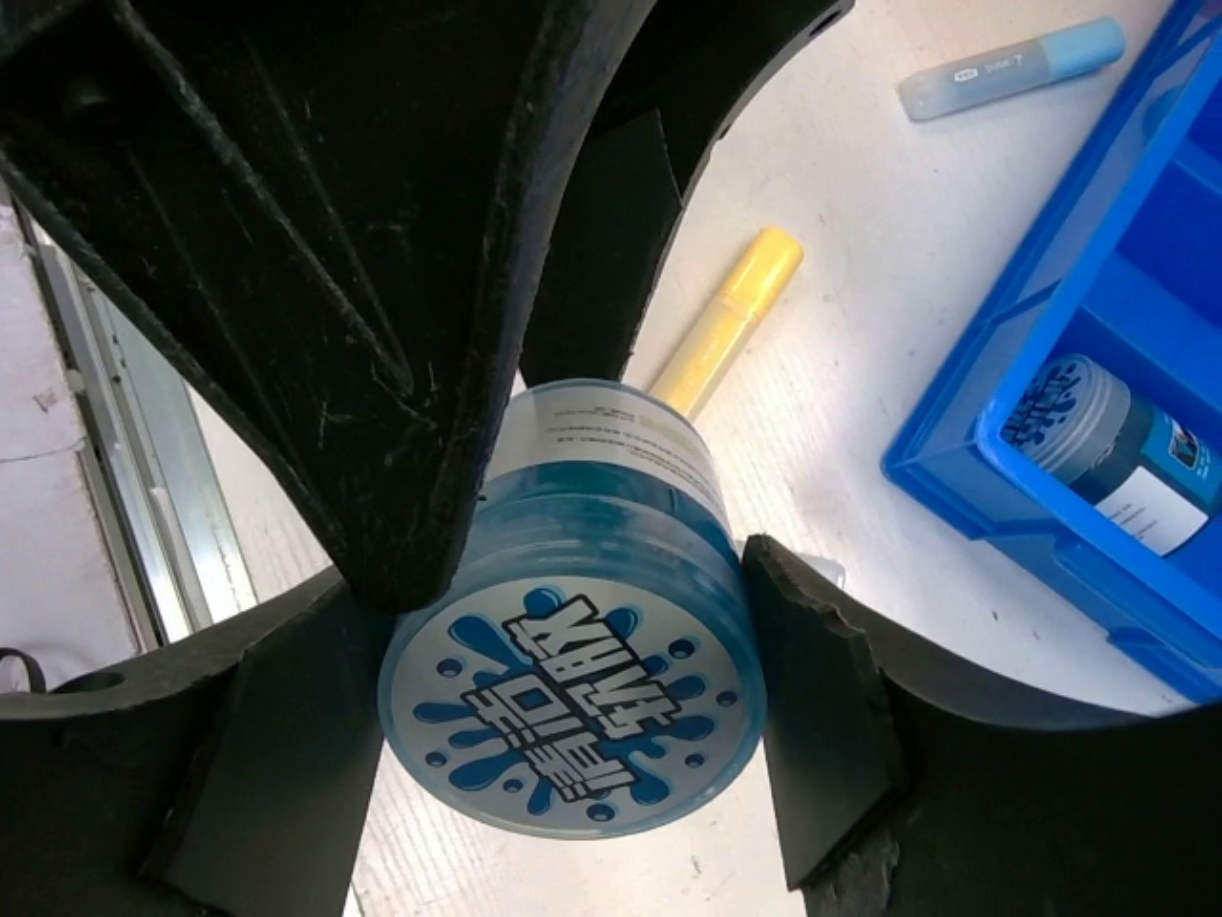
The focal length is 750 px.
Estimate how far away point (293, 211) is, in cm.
8.1
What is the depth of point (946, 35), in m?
0.385
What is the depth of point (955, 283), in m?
0.364
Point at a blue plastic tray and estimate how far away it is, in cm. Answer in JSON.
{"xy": [1127, 186], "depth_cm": 28.5}
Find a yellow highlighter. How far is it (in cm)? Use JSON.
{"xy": [722, 329], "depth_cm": 33.0}
